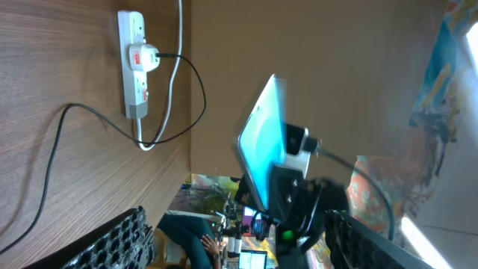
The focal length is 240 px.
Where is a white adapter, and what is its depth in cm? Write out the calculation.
Position in the image: (140, 59)
Endpoints: (122, 65), (159, 62)
Apparent size = √((159 - 122)² + (65 - 62)²) = 37 px
Actual size ≈ 6.8 cm
Depth = focal length · actual size / apparent size = 240 · 6.8 / 37 = 44.1 cm
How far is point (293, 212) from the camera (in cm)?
28.8
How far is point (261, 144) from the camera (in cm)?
20.3
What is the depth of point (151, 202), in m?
0.667
